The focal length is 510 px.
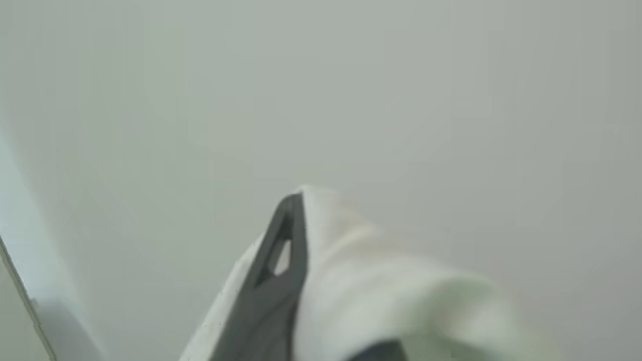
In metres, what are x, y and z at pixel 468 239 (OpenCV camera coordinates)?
(0.156, 0.062, 0.545)

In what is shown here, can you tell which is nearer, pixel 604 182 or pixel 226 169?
pixel 604 182

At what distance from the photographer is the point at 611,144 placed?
0.480 meters

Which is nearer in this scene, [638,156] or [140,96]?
[638,156]

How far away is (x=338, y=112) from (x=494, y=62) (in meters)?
0.176

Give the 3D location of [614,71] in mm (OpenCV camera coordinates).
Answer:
(271, -101, 459)

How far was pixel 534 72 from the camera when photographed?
482 mm

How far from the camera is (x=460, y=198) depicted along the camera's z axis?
0.533 m

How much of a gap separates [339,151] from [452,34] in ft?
0.590

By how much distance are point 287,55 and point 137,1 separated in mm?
224

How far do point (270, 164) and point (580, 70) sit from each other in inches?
13.99

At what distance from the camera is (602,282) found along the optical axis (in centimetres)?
52.4

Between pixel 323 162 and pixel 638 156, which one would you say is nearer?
pixel 638 156

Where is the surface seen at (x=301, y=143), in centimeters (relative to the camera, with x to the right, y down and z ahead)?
(-2.4, -4.5, 60.2)

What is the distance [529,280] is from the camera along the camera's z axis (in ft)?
1.770

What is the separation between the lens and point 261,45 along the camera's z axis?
585 millimetres

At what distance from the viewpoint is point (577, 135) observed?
48.6 centimetres

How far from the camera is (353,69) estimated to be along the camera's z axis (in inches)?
21.87

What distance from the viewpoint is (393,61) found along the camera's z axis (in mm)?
536

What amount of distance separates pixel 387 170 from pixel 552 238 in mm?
180

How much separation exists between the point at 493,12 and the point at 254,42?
269mm
